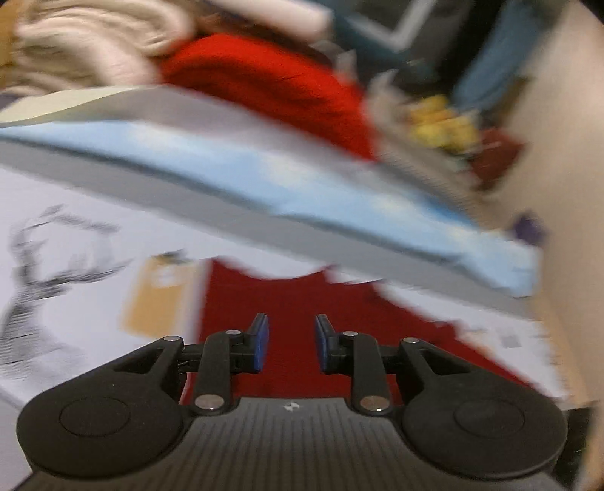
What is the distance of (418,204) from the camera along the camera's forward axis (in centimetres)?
78.0

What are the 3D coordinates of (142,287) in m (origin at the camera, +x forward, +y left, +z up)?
(0.298, 0.180, -0.041)

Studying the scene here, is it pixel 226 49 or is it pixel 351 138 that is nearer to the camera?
pixel 226 49

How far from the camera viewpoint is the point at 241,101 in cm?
54.1

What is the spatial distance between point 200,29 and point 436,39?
1906 mm

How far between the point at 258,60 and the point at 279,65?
0.154ft

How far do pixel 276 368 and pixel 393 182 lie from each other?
0.624 metres

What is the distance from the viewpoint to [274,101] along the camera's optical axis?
0.545 m

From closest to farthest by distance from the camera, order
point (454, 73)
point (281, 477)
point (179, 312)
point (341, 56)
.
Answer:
point (281, 477) < point (179, 312) < point (341, 56) < point (454, 73)

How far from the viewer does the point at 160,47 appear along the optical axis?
1.583 ft

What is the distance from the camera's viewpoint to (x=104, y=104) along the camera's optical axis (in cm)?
42.3

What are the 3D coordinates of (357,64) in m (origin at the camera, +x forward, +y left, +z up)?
(0.702, -0.191, 0.568)

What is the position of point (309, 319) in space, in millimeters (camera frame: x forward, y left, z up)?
(369, -20, -89)

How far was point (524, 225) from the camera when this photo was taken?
112.9 centimetres

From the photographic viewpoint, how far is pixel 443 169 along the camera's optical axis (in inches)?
48.57

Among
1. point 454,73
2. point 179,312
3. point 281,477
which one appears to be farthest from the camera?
point 454,73

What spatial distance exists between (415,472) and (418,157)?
137.7 cm

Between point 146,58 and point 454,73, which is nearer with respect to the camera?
point 146,58

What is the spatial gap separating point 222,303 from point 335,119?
471 mm

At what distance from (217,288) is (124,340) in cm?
13.7

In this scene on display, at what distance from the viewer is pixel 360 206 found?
63.4cm

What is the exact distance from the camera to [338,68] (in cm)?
62.5

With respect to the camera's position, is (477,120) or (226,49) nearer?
(226,49)
